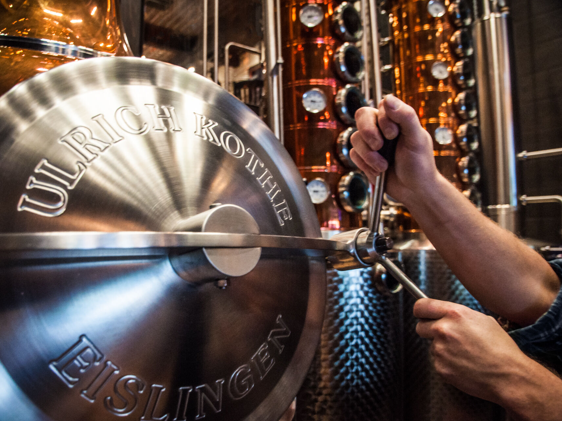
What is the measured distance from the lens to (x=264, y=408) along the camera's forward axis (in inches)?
24.0

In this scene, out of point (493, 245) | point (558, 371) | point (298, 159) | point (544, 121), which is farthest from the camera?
point (544, 121)

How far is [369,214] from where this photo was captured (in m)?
1.00

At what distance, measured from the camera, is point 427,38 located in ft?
10.0

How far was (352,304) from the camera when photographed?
70.6 inches

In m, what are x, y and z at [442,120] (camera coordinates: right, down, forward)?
(1.06, -0.59, 3.00)

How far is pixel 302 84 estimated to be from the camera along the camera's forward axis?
6.82 ft

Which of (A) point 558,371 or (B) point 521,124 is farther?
(B) point 521,124

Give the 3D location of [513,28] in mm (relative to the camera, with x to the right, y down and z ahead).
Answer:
(2206, -1731, 4370)

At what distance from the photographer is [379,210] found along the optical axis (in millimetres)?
789

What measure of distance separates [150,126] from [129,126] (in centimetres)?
3

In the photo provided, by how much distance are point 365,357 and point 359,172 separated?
787mm

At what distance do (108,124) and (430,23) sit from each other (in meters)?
3.04

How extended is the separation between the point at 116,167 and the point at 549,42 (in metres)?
4.72

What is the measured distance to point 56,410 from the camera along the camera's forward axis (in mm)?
435

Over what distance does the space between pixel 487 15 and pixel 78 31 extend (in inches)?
121

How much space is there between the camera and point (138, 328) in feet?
1.60

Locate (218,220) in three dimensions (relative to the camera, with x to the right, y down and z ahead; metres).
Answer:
(-0.07, 0.01, 0.51)

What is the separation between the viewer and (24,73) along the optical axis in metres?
0.56

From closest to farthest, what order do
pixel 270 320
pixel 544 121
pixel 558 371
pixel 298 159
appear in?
pixel 270 320, pixel 298 159, pixel 558 371, pixel 544 121

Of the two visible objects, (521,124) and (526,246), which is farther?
(521,124)

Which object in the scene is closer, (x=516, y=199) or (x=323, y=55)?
(x=323, y=55)

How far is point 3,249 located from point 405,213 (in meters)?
2.49
